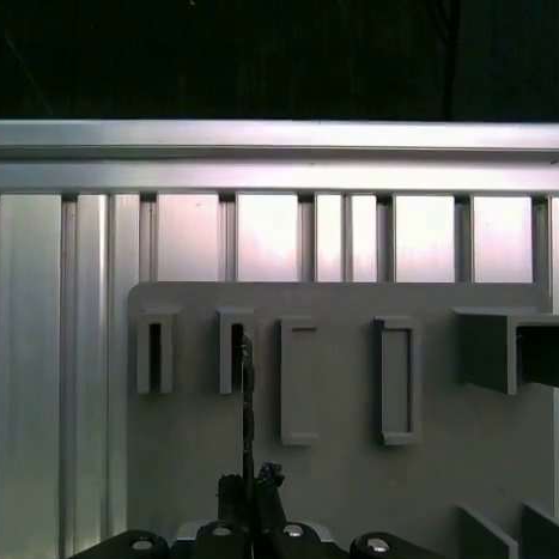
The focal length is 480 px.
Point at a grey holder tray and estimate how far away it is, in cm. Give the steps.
Position in the image: (405, 394)
Endpoints: (129, 427), (551, 429)
Apparent span = √((551 - 129)² + (429 - 427)²) = 422 px
Actual span ≈ 20.7 cm
Depth = focal length · actual span / apparent span = 480 · 20.7 / 422 = 23.5 cm
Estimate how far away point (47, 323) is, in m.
0.235
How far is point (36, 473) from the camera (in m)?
0.233
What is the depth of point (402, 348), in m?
0.220
